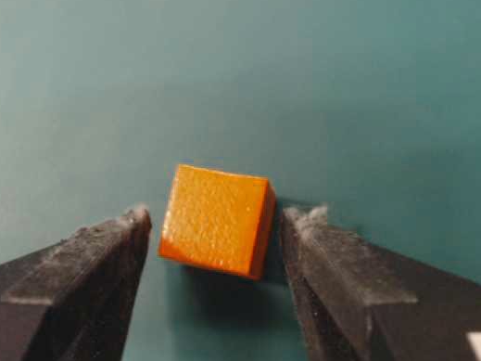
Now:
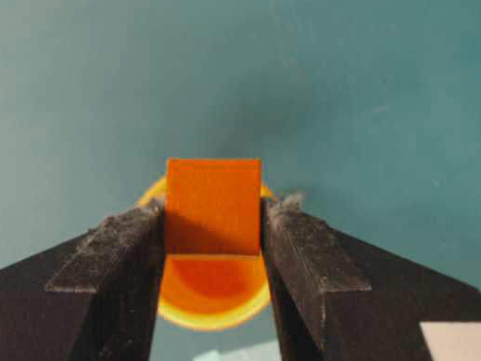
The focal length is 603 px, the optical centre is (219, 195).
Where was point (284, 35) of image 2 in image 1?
out of view
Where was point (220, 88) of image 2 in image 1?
out of view
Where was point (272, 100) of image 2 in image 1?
out of view
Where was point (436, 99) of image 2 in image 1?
out of view
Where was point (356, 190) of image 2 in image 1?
out of view
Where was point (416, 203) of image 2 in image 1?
out of view
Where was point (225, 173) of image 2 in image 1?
moved
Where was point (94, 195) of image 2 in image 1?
out of view
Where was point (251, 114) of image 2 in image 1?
out of view
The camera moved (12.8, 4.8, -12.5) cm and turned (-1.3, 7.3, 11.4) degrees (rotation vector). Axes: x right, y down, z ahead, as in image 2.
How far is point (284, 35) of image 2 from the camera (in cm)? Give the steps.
Same point in image 1: out of view, so can't triangulate
Depth by eye ≈ 28.2 cm
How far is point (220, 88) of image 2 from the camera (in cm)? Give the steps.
Same point in image 1: out of view, so can't triangulate
Depth by eye ≈ 28.2 cm
